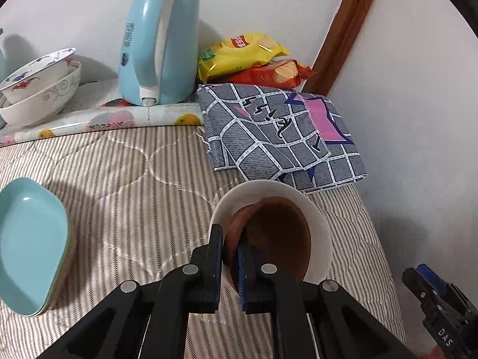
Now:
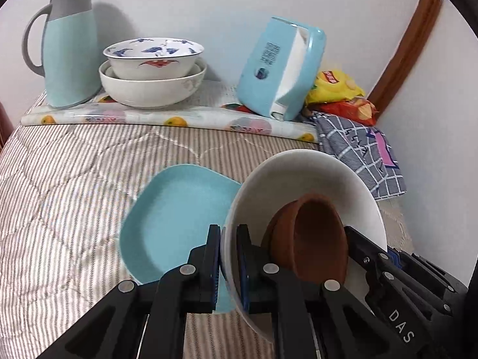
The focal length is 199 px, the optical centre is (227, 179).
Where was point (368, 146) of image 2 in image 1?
[291, 117]
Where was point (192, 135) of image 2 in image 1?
[59, 143]
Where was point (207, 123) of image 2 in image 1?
[69, 129]
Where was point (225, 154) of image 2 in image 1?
[78, 159]
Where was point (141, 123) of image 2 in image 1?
[25, 141]
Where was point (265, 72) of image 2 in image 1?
[126, 56]
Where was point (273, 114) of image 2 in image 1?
[144, 100]
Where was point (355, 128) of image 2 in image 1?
[264, 95]
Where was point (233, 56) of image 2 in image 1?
hidden
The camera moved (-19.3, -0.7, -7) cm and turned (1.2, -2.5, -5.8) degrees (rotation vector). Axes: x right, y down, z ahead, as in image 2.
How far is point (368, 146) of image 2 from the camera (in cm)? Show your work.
Same point in image 1: (291, 117)
Lens distortion: too large to triangulate
Estimated depth ≈ 36.1 cm
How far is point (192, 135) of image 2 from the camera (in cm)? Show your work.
Same point in image 1: (59, 143)
Lens distortion: too large to triangulate
Estimated depth ≈ 31.0 cm
